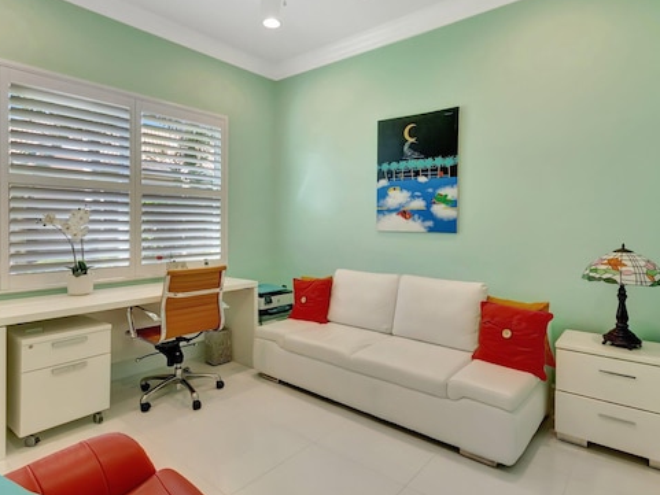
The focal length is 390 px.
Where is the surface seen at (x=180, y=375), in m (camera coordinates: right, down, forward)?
(-1.16, 0.99, 3.09)

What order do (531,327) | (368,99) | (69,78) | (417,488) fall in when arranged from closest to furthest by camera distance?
(417,488), (531,327), (69,78), (368,99)

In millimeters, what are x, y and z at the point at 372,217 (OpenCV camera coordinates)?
(402, -292, 3677)

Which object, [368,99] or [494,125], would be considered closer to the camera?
[494,125]

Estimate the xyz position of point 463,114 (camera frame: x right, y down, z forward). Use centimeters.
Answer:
(107, -107, 310)

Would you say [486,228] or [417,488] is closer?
[417,488]

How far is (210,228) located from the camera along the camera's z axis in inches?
154

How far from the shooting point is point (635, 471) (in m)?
2.12

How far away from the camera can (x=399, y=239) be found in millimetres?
3503

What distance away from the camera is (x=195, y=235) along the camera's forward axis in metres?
3.79

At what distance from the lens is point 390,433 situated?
8.35 ft

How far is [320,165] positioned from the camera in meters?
4.08

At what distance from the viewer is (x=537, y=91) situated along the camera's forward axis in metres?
2.75

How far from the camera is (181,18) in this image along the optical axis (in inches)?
132

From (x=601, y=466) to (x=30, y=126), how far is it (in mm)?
4185

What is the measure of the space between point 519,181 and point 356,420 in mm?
2061

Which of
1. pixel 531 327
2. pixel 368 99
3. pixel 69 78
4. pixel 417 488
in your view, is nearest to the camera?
pixel 417 488

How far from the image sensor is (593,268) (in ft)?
7.36

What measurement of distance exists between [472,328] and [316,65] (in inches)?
119

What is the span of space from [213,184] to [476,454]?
3.16 meters

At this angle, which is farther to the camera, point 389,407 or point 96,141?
point 96,141

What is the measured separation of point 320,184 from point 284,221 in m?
0.66

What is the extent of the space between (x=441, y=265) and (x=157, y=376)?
8.14 ft
